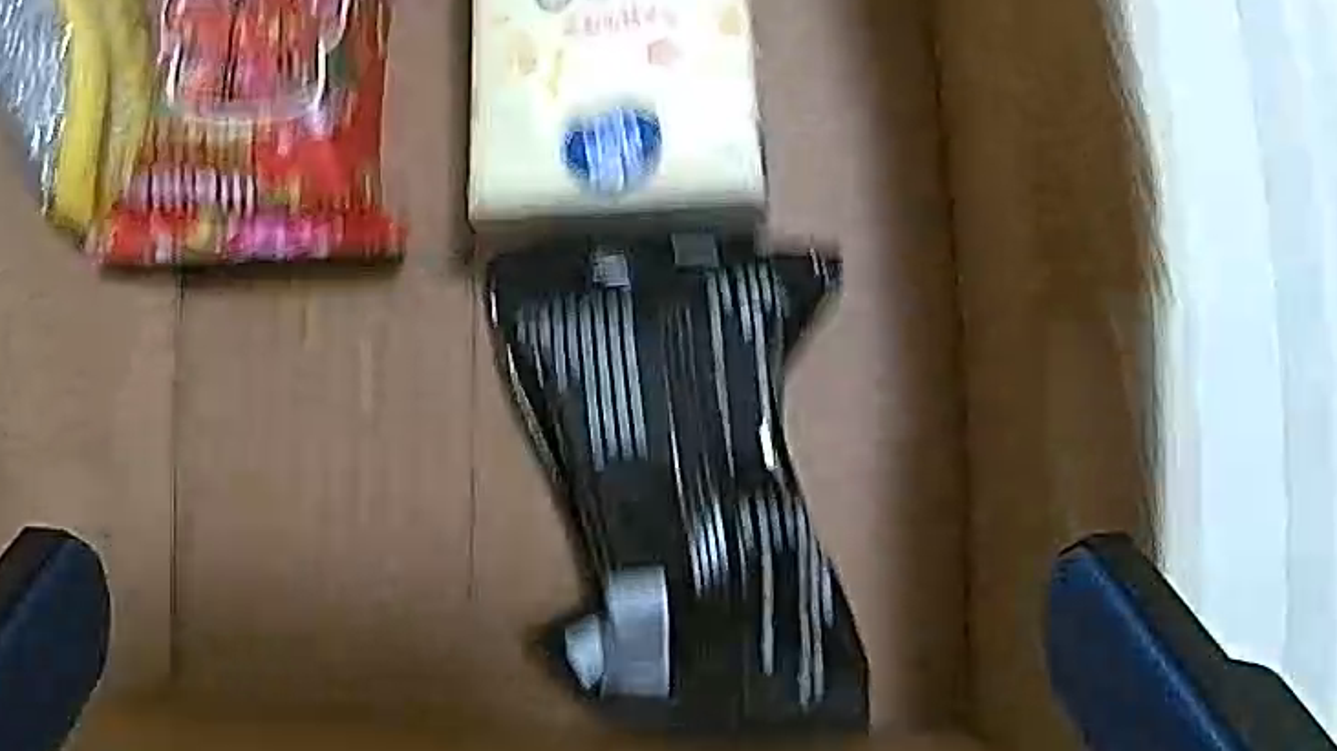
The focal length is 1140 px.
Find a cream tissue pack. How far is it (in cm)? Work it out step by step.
Position in the image: (613, 39)
Edges: (471, 27), (753, 17)
Size in the image = sqrt((753 - 471)^2 + (27 - 17)^2) = 282 px
Physical size ≈ 5.9 cm
Distance = focal length * physical size / size in the image = 1140 * 5.9 / 282 = 23.9 cm
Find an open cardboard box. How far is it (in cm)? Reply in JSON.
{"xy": [1021, 2], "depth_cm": 20.3}
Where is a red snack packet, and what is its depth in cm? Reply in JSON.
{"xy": [262, 75], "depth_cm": 25.6}
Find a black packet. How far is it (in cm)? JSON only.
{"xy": [692, 477], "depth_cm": 23.1}
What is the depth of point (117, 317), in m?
0.285
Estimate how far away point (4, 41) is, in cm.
26.1
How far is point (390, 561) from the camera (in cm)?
26.4
